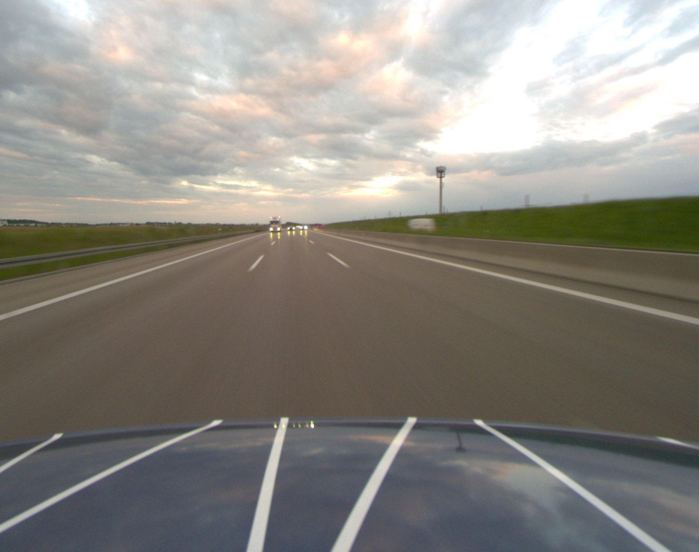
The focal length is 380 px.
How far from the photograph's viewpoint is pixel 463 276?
474 inches

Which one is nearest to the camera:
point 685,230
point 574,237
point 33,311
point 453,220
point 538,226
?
point 33,311

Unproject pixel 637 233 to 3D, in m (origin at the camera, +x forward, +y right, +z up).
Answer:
(35.92, 23.31, 3.87)

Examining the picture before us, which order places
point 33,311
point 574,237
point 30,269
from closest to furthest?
point 33,311 → point 30,269 → point 574,237

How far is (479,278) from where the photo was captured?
11579 mm

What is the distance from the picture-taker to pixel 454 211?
3303 inches

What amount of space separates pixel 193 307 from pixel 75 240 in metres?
16.3

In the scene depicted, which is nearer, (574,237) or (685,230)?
(685,230)

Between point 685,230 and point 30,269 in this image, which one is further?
point 685,230

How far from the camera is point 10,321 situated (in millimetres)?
6307

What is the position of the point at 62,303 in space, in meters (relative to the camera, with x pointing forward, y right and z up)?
(7.96, -6.75, -0.68)

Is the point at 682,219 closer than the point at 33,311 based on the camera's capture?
No

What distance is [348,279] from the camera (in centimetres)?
1153

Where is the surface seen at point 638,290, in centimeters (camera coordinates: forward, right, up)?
(870, 556, -21)

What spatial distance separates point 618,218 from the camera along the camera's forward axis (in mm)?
39704

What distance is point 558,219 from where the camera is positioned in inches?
1889

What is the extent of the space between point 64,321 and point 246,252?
16644 millimetres

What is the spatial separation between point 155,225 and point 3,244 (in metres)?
19.5

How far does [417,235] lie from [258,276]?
43.6 ft

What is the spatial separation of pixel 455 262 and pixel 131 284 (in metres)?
11.9

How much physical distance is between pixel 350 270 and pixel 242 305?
6.34 m

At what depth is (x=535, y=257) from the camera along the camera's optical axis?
1190cm

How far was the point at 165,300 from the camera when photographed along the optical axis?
8.27m
